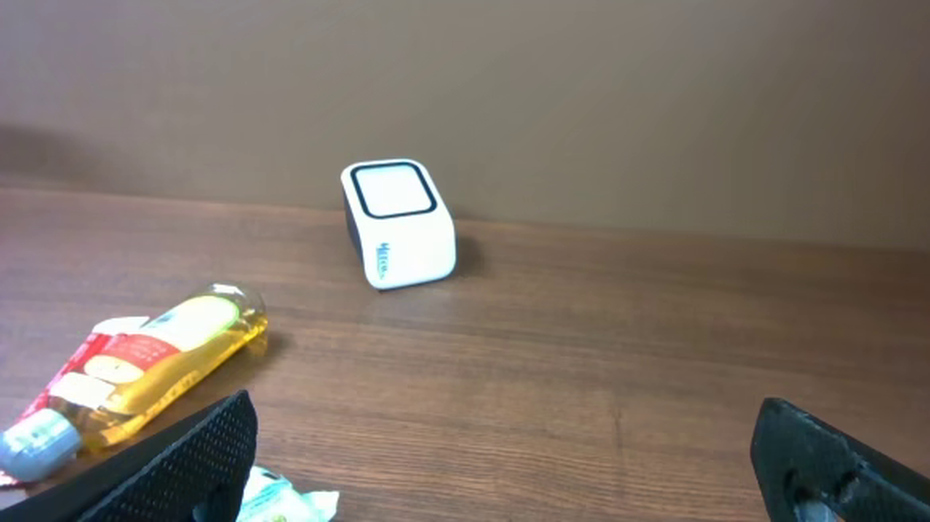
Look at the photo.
How far is the bottle from the end effector fingertips?
A. 308 mm
B. 671 mm
C. 141 mm
Answer: A. 308 mm
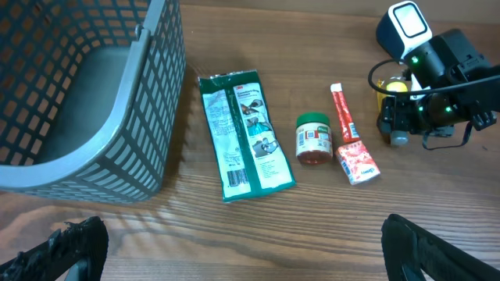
How far is the teal packet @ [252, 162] from the end effector fingertips?
A. 393 mm
B. 852 mm
C. 578 mm
D. 267 mm
Answer: A. 393 mm
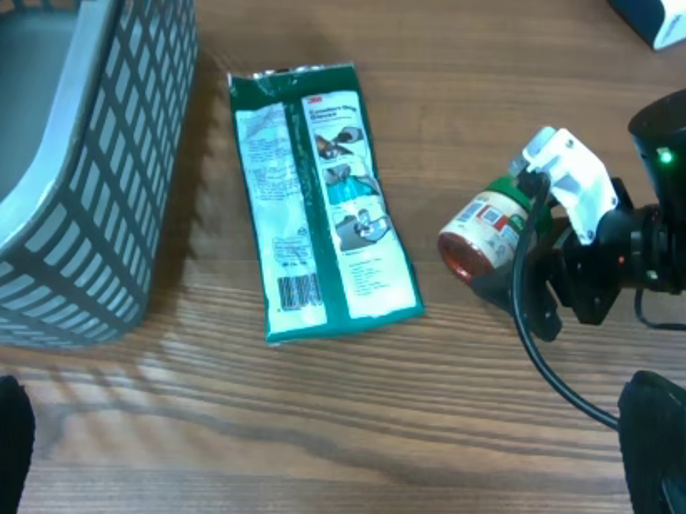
How far is the barcode @ [297, 287] from the end effector fingertips?
A. 177 mm
B. 380 mm
Answer: B. 380 mm
